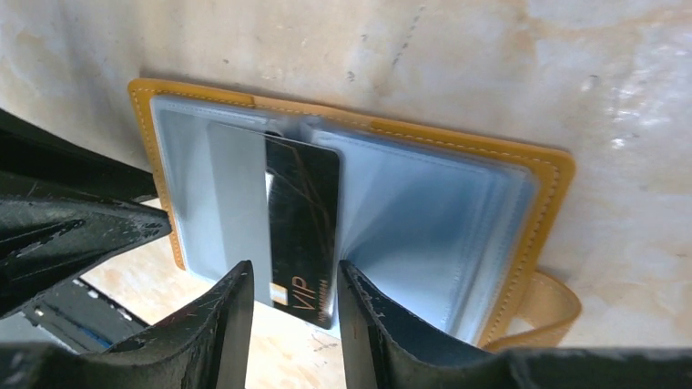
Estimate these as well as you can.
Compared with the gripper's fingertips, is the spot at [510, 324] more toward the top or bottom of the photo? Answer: Bottom
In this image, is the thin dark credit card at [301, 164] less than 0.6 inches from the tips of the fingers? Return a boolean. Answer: False
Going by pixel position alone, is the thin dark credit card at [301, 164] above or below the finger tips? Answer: Above
